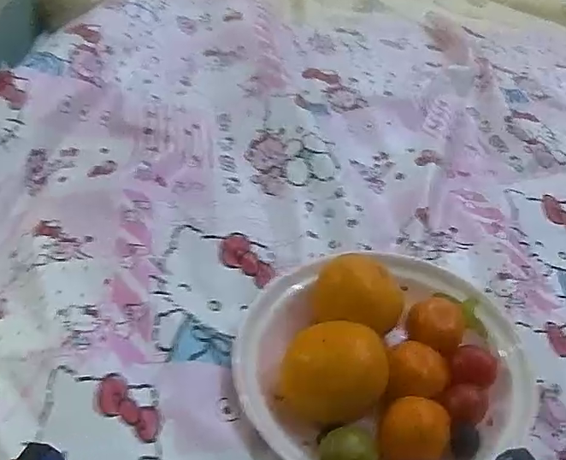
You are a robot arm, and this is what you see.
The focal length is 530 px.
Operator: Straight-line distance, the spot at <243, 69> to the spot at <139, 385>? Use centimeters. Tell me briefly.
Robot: It's about 41.3 cm.
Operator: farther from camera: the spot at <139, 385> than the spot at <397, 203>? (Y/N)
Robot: N
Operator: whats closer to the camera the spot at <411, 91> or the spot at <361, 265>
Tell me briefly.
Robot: Pretty sure it's the spot at <361, 265>.
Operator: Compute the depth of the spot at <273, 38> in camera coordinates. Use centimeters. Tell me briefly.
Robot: About 64.3 cm.
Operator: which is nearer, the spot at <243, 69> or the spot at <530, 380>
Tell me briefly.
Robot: It looks like the spot at <530, 380> is nearer.
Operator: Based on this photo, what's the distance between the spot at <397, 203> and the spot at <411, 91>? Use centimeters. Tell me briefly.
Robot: About 19.8 cm, straight-line.
